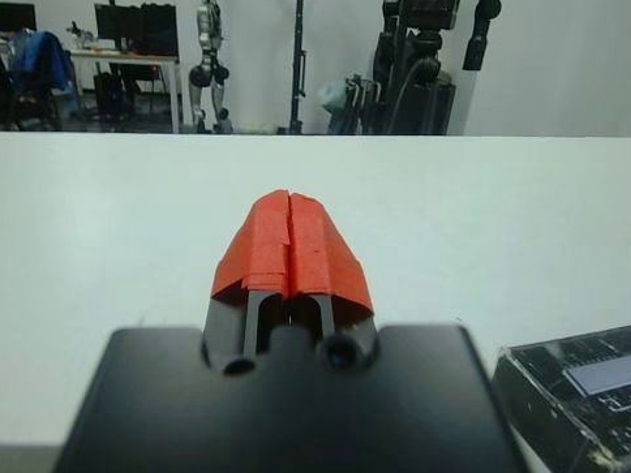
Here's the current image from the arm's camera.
more distant of pixel (344,69) / pixel (398,114) = pixel (344,69)
straight-line distance pixel (396,200) to pixel (516,114) = 2.69 m
pixel (334,95)/pixel (396,200) closer to camera = pixel (396,200)
deeper object, pixel (486,305) vs pixel (516,114) = pixel (516,114)
pixel (486,305) → pixel (344,69) length = 2.75 m
range to pixel (266,98) = 2.72 m
pixel (334,95) to pixel (398,114) straight line = 0.49 m
